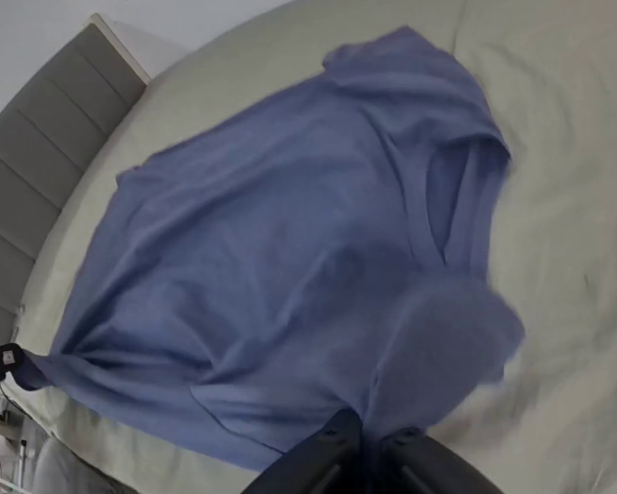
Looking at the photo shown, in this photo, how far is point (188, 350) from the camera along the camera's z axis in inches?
10.53

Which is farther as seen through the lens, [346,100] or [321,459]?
[346,100]

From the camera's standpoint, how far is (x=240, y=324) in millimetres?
258

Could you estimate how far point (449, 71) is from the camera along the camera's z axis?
315 millimetres

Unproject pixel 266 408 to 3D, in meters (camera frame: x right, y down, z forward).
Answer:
(-0.029, 0.100, 0.198)

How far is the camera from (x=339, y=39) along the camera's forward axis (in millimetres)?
520

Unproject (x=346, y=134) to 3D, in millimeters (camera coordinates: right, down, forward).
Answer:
(35, -109, 317)

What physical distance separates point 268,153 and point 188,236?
4.91 inches

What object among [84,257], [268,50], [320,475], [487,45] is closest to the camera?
[320,475]

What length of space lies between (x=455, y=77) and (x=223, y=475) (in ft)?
1.393

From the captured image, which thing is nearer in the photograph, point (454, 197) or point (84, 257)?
point (454, 197)

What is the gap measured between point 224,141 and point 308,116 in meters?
0.136

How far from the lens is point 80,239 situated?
60.2 centimetres

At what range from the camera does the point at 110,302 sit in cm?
36.5

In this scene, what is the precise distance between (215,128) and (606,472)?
0.579 m

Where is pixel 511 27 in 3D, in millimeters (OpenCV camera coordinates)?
(262, -313, 349)

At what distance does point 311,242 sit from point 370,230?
0.048 meters

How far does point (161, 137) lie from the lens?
25.43 inches

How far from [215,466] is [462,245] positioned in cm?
25.0

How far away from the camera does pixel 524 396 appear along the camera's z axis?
6.05 inches

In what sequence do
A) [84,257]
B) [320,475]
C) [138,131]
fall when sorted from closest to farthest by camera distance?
1. [320,475]
2. [84,257]
3. [138,131]

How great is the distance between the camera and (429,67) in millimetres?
329

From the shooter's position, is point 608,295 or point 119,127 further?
point 119,127
